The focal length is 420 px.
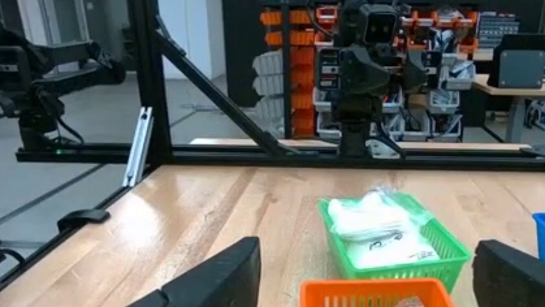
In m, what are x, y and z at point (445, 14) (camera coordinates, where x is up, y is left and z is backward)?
(0.751, -0.939, -2.241)

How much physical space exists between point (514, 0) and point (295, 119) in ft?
7.98

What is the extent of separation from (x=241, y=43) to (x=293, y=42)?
5.693 ft

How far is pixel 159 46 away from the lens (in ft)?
2.57

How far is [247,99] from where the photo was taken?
4526 millimetres

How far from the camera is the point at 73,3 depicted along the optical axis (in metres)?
4.59

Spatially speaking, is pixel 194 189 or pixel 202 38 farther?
pixel 202 38

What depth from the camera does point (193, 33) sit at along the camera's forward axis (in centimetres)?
471.7

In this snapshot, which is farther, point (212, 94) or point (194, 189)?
point (212, 94)

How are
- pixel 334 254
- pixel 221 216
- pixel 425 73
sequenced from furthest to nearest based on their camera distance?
pixel 221 216 → pixel 425 73 → pixel 334 254

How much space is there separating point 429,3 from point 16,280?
7.521ft

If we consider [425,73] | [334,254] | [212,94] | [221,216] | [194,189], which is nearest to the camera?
[334,254]

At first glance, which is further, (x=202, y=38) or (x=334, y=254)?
(x=202, y=38)

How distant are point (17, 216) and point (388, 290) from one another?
2928 millimetres

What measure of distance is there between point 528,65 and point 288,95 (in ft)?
4.79

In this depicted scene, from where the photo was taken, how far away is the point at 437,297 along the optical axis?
0.32m

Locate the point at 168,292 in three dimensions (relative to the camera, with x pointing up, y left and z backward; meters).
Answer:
(-0.025, 0.018, -0.075)

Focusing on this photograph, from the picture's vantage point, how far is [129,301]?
41.9 cm

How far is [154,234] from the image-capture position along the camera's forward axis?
55.7cm

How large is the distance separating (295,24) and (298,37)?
8.0 centimetres

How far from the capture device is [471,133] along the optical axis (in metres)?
3.29

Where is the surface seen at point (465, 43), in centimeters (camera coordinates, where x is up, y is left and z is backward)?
(62.2, -108.7, -231.1)

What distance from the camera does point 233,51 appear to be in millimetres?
4425
